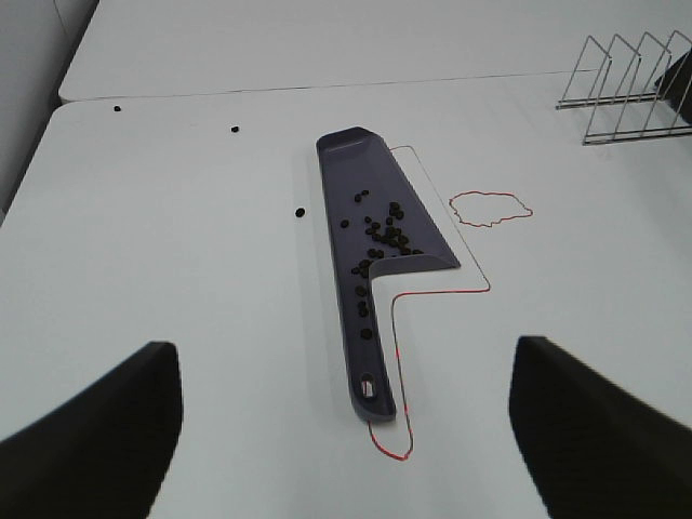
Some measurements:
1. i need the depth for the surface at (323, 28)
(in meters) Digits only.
0.789
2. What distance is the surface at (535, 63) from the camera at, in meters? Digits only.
0.728
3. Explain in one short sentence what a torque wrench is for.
A torque wrench tightens a bolt or nut to a chosen torque.
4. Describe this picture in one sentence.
A dark dustpan holding small black bean-like pieces lies on a white surface, with a few more pieces scattered nearby, thin red outlines around it, a wire rack at the upper right and two dark gripper fingers at the bottom.
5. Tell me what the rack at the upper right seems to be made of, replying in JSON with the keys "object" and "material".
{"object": "rack", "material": "metal wire"}
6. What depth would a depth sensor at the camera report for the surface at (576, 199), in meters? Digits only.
0.539
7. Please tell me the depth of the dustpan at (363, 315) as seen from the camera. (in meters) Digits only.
0.432
